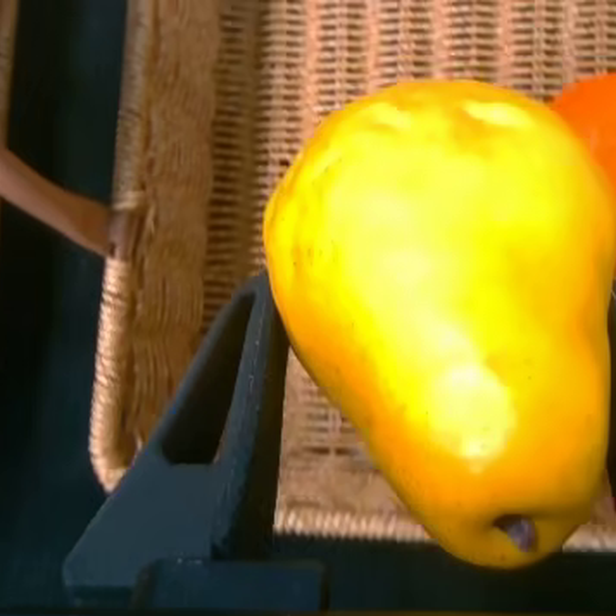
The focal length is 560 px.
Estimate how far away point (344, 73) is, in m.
0.257
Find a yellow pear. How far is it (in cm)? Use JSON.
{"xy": [440, 214], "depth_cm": 9.0}
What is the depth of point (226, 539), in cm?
7.7
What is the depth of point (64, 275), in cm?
26.3
